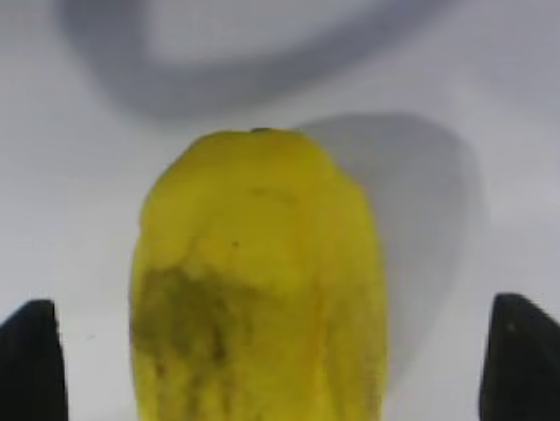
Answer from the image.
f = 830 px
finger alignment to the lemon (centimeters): 0.1 left / 0.4 up
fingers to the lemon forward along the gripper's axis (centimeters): 1.2
